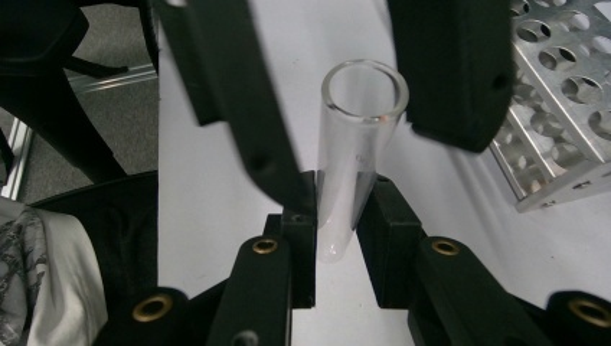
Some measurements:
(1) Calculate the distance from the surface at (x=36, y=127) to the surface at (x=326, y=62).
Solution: 0.365 metres.
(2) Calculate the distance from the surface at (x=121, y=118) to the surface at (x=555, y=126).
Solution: 1.242 metres.
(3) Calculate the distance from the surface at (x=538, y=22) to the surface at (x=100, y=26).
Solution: 1.644 metres.
